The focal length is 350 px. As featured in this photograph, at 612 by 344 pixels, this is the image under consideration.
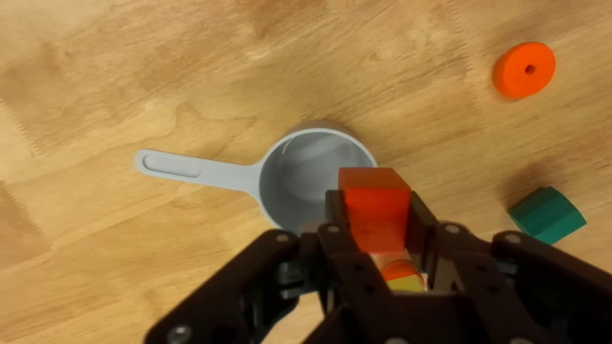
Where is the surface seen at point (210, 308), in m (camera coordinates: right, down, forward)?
(-0.024, 0.034, 0.087)

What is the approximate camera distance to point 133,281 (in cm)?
34.7

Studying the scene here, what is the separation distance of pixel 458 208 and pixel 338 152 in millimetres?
119

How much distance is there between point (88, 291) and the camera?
35.3cm

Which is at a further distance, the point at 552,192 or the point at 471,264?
the point at 552,192

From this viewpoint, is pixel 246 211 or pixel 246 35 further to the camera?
pixel 246 211

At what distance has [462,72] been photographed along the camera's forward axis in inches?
10.55

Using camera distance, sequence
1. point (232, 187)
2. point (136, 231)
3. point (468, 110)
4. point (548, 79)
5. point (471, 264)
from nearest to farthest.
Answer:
point (471, 264) → point (548, 79) → point (468, 110) → point (232, 187) → point (136, 231)

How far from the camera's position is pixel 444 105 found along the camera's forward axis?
277 millimetres

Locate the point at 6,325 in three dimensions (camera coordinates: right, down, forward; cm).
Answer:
(-32.0, 16.1, 37.3)

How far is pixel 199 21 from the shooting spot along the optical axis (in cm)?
26.0

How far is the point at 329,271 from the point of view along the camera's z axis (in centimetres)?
10.3

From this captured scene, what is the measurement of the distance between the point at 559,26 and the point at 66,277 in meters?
0.480

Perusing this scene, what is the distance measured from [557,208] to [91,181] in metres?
0.387

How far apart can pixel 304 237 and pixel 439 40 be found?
0.671 ft

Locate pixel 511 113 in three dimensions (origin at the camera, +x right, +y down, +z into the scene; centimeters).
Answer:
(16.2, -4.8, 27.8)

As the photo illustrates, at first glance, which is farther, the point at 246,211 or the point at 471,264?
the point at 246,211

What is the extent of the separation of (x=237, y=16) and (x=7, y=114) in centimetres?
20.9

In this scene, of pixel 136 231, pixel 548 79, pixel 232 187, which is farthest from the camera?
pixel 136 231

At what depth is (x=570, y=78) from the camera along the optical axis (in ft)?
0.877

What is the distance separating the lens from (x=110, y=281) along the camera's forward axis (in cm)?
34.7

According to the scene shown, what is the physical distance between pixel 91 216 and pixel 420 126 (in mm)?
302

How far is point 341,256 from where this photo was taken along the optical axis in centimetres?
10.3
